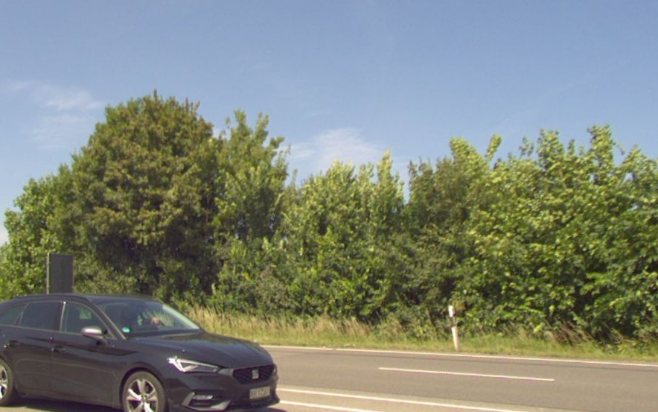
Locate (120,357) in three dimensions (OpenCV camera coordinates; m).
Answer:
(-2.31, 1.62, 7.93)

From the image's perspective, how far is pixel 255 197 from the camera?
25786 millimetres

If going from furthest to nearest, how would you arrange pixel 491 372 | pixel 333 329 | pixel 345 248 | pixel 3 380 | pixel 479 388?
pixel 345 248 → pixel 333 329 → pixel 491 372 → pixel 479 388 → pixel 3 380

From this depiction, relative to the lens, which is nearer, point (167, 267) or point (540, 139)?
point (540, 139)

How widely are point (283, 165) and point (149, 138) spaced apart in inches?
204

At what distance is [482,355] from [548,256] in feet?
12.9

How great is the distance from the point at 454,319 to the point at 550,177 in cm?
456

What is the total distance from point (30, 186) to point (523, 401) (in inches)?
1122

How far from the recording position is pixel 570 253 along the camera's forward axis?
19.9 metres

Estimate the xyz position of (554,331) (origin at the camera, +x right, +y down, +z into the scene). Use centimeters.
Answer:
(568, 318, 2024)

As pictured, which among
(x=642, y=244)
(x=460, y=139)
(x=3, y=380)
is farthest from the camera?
(x=460, y=139)

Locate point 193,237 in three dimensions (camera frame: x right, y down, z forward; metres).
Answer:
(-4.91, 1.06, 26.55)

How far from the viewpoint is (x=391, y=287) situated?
22643 mm

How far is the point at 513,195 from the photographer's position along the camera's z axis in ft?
75.8

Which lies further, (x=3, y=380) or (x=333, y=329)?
(x=333, y=329)

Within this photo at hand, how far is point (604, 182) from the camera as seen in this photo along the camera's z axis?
21782 mm

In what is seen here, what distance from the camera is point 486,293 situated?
22.3 metres

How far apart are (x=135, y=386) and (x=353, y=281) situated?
15944 mm

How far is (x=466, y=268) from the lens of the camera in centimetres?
2233

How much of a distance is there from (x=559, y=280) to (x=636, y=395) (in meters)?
9.73

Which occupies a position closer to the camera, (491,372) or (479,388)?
(479,388)

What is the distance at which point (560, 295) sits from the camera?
2022cm

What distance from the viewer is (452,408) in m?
9.47
